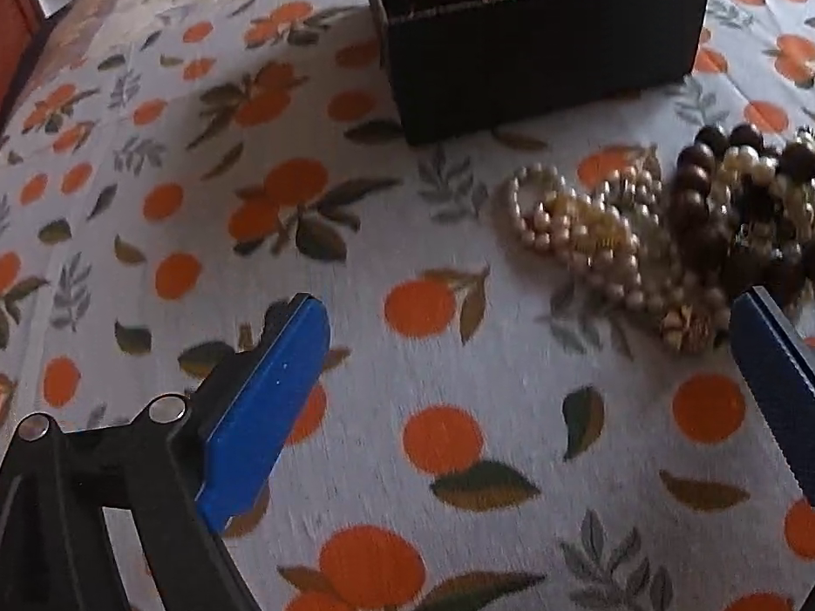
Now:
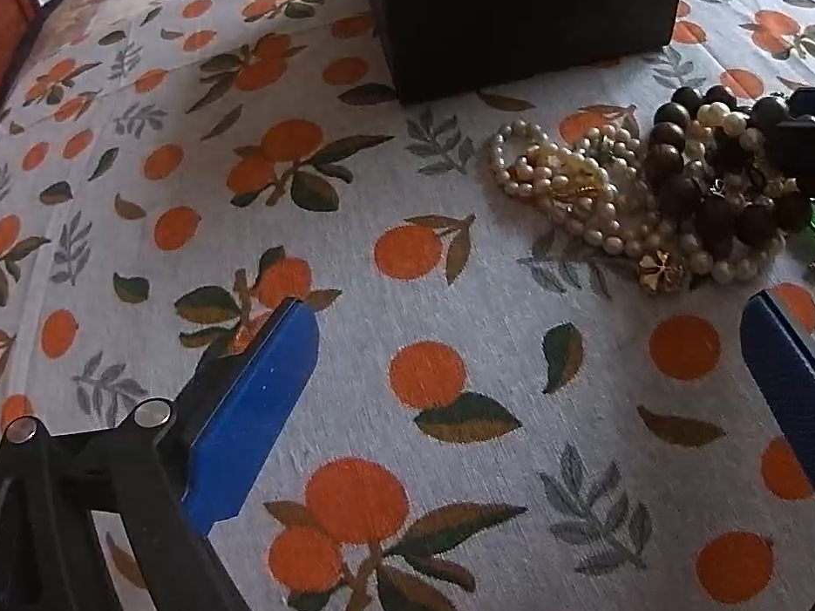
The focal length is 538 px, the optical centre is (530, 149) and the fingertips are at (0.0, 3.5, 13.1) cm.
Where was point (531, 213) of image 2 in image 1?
[548, 266]
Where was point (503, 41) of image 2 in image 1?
[517, 78]
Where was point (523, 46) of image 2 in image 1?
[538, 82]
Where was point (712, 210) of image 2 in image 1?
[739, 262]
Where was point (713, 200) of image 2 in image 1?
[740, 252]
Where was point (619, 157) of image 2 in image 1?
[641, 203]
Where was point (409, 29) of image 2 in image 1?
[416, 65]
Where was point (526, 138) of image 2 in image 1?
[542, 182]
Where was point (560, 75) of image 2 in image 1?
[577, 111]
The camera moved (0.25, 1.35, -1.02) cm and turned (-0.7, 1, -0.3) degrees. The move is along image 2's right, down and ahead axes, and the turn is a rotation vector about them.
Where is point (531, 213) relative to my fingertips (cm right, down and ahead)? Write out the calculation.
Same point in image 1: (548, 266)
Lens distortion: small
Corrected for the turn = (548, 266) rotated by (0.7, -1, 0.3) degrees = (538, 259)
Disparity in y = 259 - 213 = 46 px
Pixels from centre = 259 - 149 = 110 px
Depth = (focal length * move down - pixels from centre * move ahead) / disparity = (538 * 1.35 - 110 * (-1.02)) / 46 = (726.3 - (-112.2)) / 46 = 838.5 / 46 = 18.2 cm
Right of the camera = (x - centre x) * depth / focal length = (531 - 530) * 18.2 / 538 = 0.0 cm
Down from the camera = (y - centre y) * depth / focal length = (213 - 149) * 18.2 / 538 = 2.2 cm
Offset = (right, down, depth) - fingertips = (0.0, 2.2, 18.2) - (0.0, 3.5, 13.1) = (0.0, -1.3, 5.1) cm
Would the fingertips close on that exact spot? no
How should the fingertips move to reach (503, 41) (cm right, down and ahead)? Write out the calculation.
Same point in image 1: (517, 78)
Lens distortion: small
Corrected for the turn = (517, 78) rotated by (0.7, -1, 0.3) degrees = (508, 71)
Disparity in y = 71 - 41 = 30 px
Pixels from centre = 71 - 149 = -78 px
Depth = (focal length * move down - pixels from centre * move ahead) / disparity = (538 * 1.35 - (-78) * (-1.02)) / 30 = (726.3 - 79.56) / 30 = 646.74 / 30 = 21.6 cm
Right of the camera = (x - centre x) * depth / focal length = (503 - 530) * 21.6 / 538 = -1.1 cm
Down from the camera = (y - centre y) * depth / focal length = (41 - 149) * 21.6 / 538 = -4.3 cm
Offset = (right, down, depth) - fingertips = (-1.1, -4.3, 21.6) - (0.0, 3.5, 13.1) = (-1.1, -7.8, 8.5) cm
Would the fingertips close on that exact spot? no
